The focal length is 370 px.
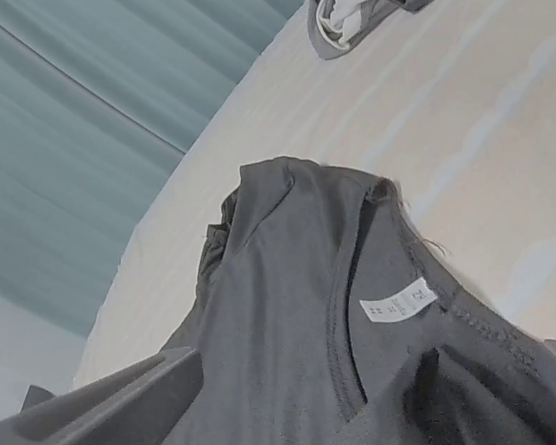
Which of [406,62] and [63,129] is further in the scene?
[63,129]

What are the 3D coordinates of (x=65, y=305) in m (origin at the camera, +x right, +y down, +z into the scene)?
(-1.394, 0.556, 2.313)

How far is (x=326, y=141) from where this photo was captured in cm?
32.8

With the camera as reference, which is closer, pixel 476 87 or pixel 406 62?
pixel 476 87

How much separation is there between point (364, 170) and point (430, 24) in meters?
0.153

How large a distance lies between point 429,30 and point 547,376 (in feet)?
0.939

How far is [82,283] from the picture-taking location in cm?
222.5

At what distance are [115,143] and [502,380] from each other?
1.892 metres

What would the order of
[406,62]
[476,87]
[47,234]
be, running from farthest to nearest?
[47,234] → [406,62] → [476,87]

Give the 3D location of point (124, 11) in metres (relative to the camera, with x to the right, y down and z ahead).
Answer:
(-0.693, -0.861, 1.393)

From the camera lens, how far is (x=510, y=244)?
12.8cm

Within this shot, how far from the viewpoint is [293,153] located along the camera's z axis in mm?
385

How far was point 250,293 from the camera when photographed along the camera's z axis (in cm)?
29.2

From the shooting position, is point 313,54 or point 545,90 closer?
point 545,90

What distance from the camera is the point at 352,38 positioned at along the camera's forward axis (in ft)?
1.307

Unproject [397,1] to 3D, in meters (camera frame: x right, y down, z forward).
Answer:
(0.112, -0.217, 0.307)

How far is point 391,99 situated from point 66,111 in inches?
71.04

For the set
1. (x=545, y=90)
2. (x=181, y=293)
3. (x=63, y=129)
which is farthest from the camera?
(x=63, y=129)

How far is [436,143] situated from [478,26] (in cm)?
10.3

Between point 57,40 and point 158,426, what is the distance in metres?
1.862

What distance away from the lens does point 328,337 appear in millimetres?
193

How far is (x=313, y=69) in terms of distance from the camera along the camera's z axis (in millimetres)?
498

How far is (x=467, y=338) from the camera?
12.4cm
